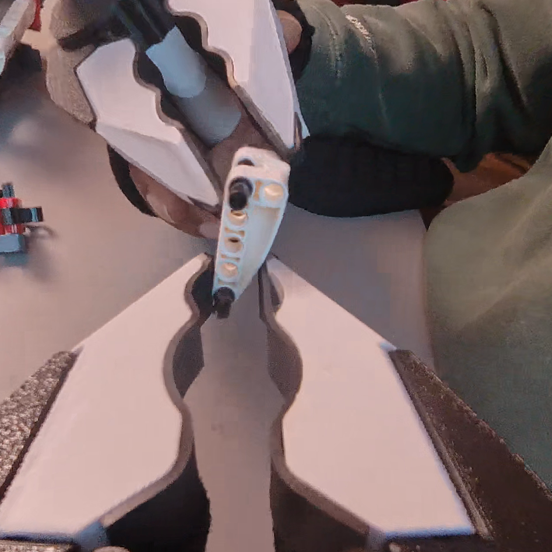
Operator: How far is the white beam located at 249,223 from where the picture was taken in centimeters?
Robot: 11.8
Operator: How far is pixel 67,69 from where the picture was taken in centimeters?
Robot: 18.9
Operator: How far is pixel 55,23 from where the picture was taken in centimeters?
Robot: 20.1
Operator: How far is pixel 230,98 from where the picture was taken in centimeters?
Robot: 21.7
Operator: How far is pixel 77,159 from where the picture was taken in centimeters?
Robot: 28.5
